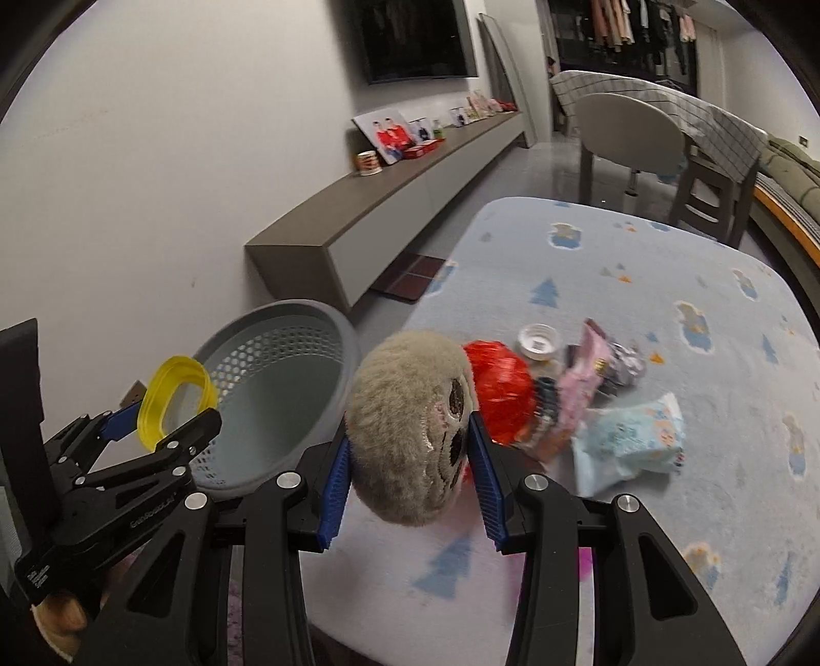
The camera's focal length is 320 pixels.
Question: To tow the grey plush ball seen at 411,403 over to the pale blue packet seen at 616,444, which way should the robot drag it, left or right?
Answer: right

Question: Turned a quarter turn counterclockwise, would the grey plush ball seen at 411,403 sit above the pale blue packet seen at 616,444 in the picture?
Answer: no

